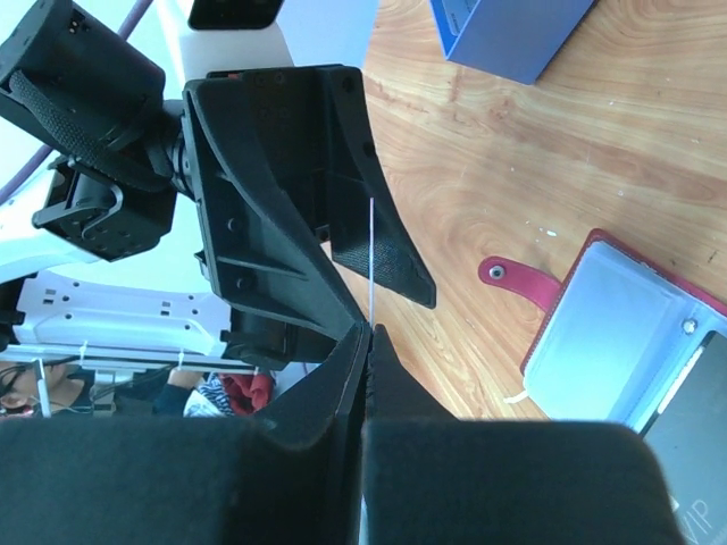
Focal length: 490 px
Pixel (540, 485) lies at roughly 3.0 cm from the camera.
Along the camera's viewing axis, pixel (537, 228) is 31.9 cm out.
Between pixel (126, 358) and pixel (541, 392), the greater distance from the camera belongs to pixel (126, 358).
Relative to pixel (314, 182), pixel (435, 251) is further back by 19.5 cm.
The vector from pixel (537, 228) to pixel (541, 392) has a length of 10.8 cm.
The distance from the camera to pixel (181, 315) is 52.4 cm.
